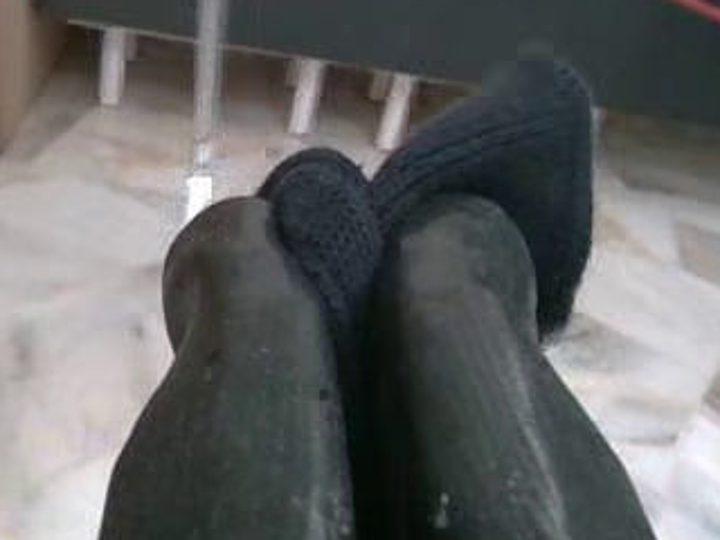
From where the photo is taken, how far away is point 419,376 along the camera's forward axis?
0.240ft

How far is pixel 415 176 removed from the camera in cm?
9.7

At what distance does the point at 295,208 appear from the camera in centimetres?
8.8

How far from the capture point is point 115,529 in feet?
0.22

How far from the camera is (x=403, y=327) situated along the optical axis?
3.17 inches

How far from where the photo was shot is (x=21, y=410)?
107.7 centimetres

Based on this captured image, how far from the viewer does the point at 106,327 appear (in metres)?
1.23

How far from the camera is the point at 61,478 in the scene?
1018 millimetres
